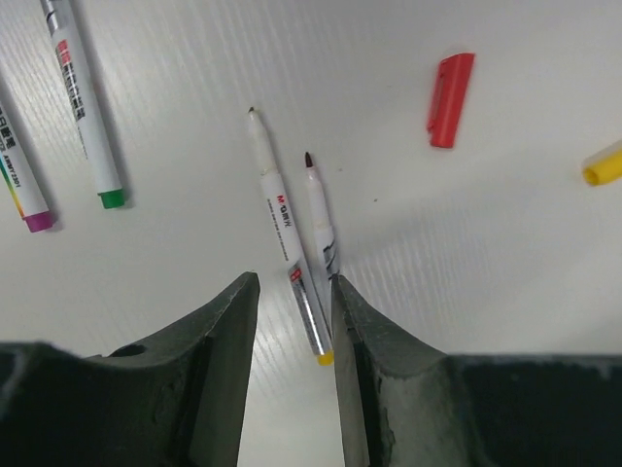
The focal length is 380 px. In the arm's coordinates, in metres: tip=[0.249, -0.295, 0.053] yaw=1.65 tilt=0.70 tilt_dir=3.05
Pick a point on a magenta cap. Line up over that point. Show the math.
Magenta cap: at (37, 223)
Going straight down, the gripper lands at: (304, 262)
Gap right in the picture ≈ -0.118 m
Gap up in the picture ≈ 0.022 m
Picture right, in the arm's axes = (cos(yaw), sin(yaw)) = (cos(1.65), sin(1.65)) = (-0.079, 0.997)
Picture up, in the arm's axes = (-sin(yaw), cos(yaw)) = (-0.997, -0.079)
Move = gap right × picture right + gap up × picture up = -0.118 × (-0.079, 0.997) + 0.022 × (-0.997, -0.079) = (-0.013, -0.119) m
Target = tip + move = (0.249, -0.295) + (-0.013, -0.119) = (0.236, -0.414) m
Distance to move = √((-0.013)² + (-0.119)²) = 0.120 m
Lined up already (within 0.02 m)? 0.120 ≥ 0.02, so no
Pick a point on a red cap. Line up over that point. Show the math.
Red cap: at (454, 68)
Going straight down, the gripper lands at: (304, 262)
Gap right in the picture ≈ 0.068 m
Gap up in the picture ≈ 0.088 m
Picture right, in the arm's axes = (cos(yaw), sin(yaw)) = (cos(1.65), sin(1.65)) = (-0.079, 0.997)
Picture up, in the arm's axes = (-sin(yaw), cos(yaw)) = (-0.997, -0.079)
Move = gap right × picture right + gap up × picture up = 0.068 × (-0.079, 0.997) + 0.088 × (-0.997, -0.079) = (-0.093, 0.061) m
Target = tip + move = (0.249, -0.295) + (-0.093, 0.061) = (0.156, -0.234) m
Distance to move = √((-0.093)² + 0.061²) = 0.111 m
Lined up already (within 0.02 m)? 0.111 ≥ 0.02, so no
